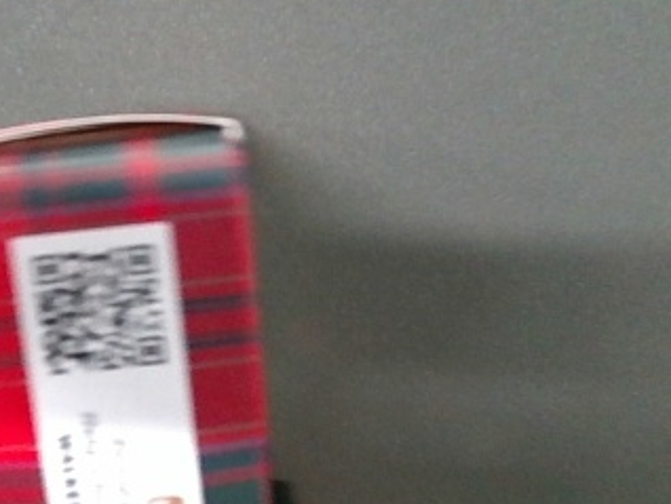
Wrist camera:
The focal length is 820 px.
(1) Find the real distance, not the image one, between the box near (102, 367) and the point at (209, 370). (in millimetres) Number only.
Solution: 14
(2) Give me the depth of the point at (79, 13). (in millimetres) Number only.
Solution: 184
